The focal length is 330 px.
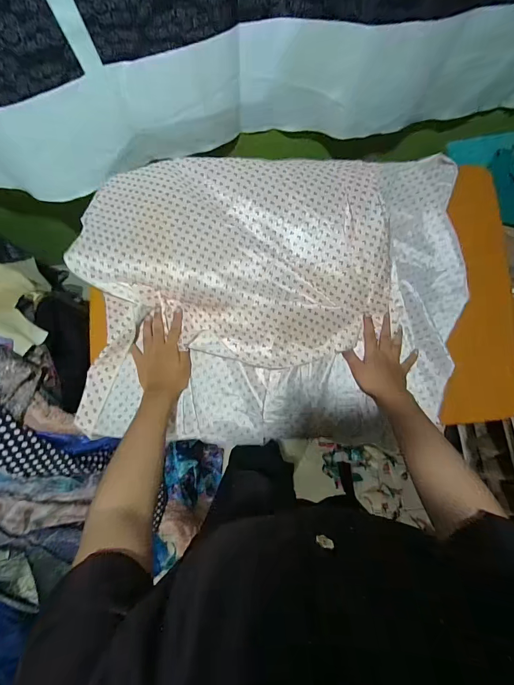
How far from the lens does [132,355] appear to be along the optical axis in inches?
22.44

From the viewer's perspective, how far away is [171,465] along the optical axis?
3.891 feet

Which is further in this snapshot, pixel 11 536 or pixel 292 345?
pixel 11 536

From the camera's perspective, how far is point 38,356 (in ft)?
2.250

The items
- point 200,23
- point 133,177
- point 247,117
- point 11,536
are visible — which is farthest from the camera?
point 11,536

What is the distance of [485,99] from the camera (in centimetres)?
72.3

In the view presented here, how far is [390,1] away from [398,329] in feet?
1.582

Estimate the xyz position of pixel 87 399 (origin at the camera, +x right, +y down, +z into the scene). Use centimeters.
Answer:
(-28.4, 9.5, 54.8)

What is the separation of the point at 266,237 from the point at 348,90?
1.045 ft

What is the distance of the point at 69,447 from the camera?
731 millimetres

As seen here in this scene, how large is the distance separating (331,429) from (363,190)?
412mm

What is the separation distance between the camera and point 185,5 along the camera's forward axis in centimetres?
43.5

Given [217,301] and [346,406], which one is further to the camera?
[346,406]

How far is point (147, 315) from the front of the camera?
575 millimetres

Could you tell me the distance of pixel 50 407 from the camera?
68.8cm

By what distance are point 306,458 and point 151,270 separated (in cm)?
100.4

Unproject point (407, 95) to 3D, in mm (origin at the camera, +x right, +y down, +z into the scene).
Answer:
(282, -467, 631)

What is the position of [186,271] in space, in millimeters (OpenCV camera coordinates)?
(-110, -110, 508)

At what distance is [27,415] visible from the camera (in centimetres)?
65.1

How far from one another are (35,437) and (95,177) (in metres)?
0.560

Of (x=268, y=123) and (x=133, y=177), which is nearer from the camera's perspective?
(x=133, y=177)

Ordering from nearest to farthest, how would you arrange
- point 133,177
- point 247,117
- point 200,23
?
point 200,23, point 133,177, point 247,117

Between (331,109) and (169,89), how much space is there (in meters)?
0.309
